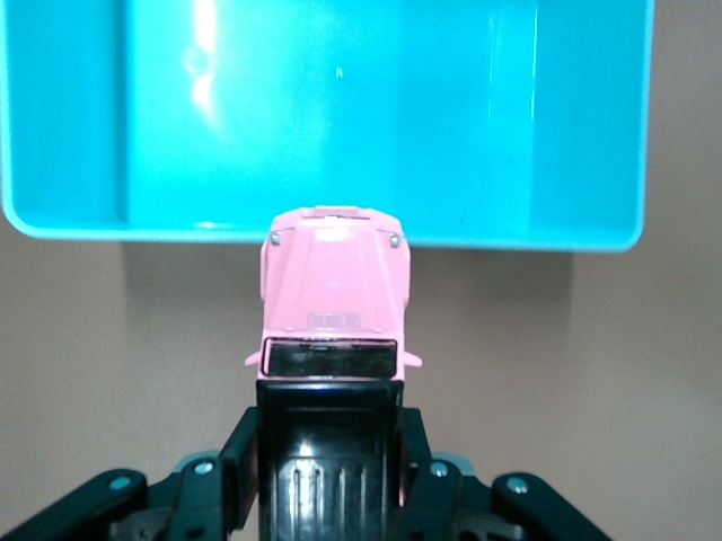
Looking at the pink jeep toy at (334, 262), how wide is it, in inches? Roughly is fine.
2

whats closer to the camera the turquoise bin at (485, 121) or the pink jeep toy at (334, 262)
pink jeep toy

